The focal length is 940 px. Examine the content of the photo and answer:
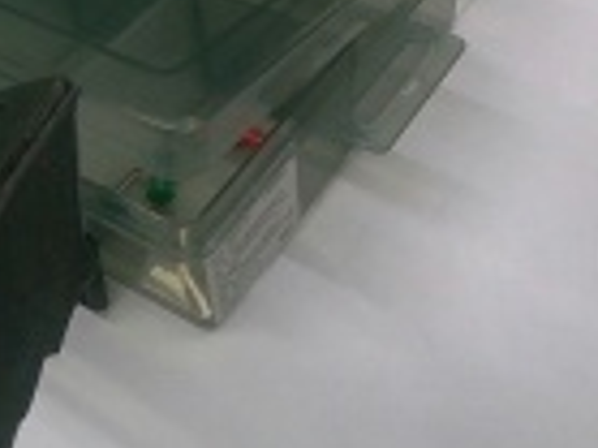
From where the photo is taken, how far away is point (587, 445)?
7.81 inches

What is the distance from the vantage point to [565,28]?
0.274 metres

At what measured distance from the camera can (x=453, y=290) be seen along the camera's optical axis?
22.2cm

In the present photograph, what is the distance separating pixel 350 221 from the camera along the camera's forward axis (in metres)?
0.235

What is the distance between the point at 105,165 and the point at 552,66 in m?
0.137

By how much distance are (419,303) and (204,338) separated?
0.050 meters

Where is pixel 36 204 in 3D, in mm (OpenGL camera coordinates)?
(-24, 2, -86)

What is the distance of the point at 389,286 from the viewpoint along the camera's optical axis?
0.223m

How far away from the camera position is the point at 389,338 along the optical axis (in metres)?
0.215

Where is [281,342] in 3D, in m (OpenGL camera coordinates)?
(-0.004, -0.026, -0.216)

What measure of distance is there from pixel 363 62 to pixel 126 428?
97 millimetres

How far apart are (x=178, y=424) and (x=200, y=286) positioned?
0.030 metres

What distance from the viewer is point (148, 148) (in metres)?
0.182

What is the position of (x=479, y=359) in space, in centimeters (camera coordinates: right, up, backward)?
(3.9, -2.9, -21.1)

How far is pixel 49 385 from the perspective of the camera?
21.2cm

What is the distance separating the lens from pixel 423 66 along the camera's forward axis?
0.220m
